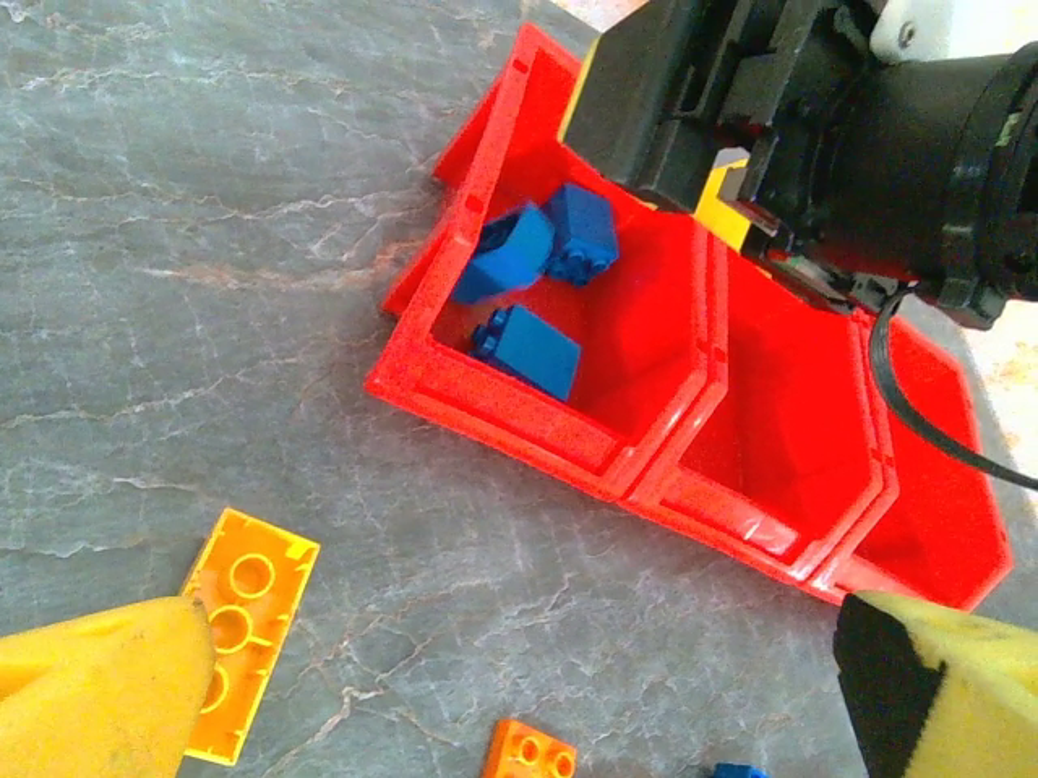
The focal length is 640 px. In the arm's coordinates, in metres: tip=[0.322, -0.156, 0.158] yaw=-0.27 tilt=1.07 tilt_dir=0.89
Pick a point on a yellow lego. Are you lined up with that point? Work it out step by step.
Yellow lego: at (244, 624)
Going straight down, the gripper lands at: (276, 676)
Error right in the picture ≈ -0.011 m
Error up in the picture ≈ 0.014 m
Picture right, in the arm's axes = (cos(yaw), sin(yaw)) = (cos(-0.27), sin(-0.27)) = (0.964, -0.267)
Picture up, in the arm's axes = (-sin(yaw), cos(yaw)) = (0.267, 0.964)
Move = error right × picture right + error up × picture up = -0.011 × (0.964, -0.267) + 0.014 × (0.267, 0.964) = (-0.007, 0.016) m
New position = tip + move = (0.322, -0.156) + (-0.007, 0.016) = (0.315, -0.140) m
Length of the move = √((-0.007)² + 0.016²) = 0.017 m
Lined up (within 0.02 m)? 0.017 < 0.02, so yes
